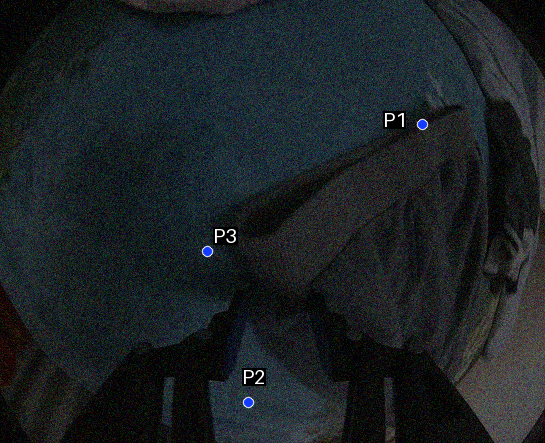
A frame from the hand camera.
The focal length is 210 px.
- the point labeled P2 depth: 0.160 metres
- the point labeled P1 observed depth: 0.146 metres
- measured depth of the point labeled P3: 0.127 metres
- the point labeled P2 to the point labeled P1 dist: 0.327 metres
